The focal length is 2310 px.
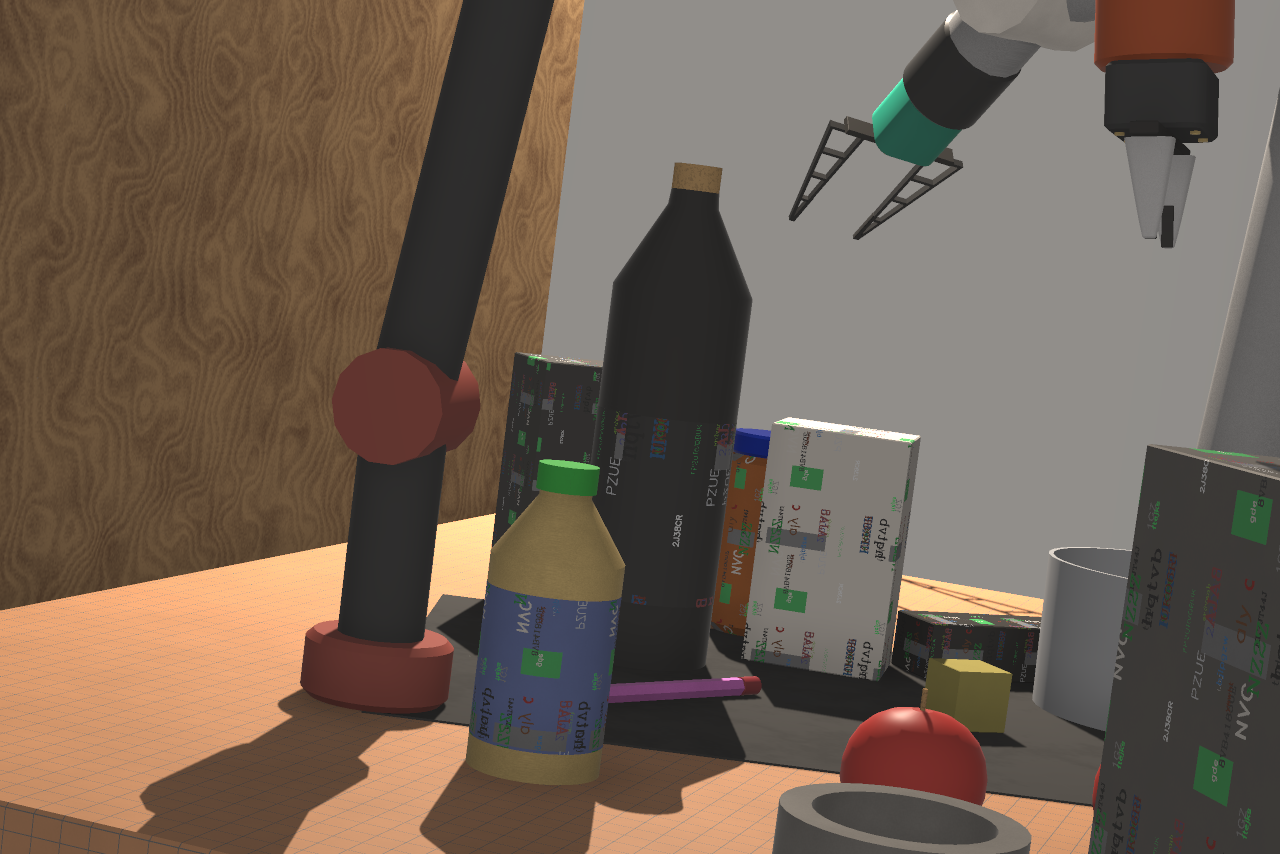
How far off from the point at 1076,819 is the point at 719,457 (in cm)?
35.4

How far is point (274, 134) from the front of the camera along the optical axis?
1586mm

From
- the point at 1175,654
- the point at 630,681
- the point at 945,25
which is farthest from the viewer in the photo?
the point at 945,25

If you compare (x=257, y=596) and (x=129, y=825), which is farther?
(x=257, y=596)

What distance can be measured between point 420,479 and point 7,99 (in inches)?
12.88

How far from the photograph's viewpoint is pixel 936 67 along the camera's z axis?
181.8 cm

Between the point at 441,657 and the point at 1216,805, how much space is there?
1.505 feet

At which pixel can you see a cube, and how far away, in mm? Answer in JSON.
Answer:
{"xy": [969, 693], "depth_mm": 1352}

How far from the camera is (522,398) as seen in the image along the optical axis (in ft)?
5.152

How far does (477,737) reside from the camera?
3.686ft

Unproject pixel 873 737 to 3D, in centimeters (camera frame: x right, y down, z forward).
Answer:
(10.8, 14.3, 106.7)

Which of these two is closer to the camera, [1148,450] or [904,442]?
[1148,450]

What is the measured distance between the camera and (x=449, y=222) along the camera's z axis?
1.201m

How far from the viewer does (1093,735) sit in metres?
1.392

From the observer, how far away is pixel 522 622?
110.6 centimetres

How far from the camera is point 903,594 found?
1881mm

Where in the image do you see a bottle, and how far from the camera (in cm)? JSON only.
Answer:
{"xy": [671, 422], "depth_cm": 140.8}

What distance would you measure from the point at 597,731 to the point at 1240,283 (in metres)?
0.759

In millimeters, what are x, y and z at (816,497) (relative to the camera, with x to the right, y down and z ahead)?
(113, 45, 1479)
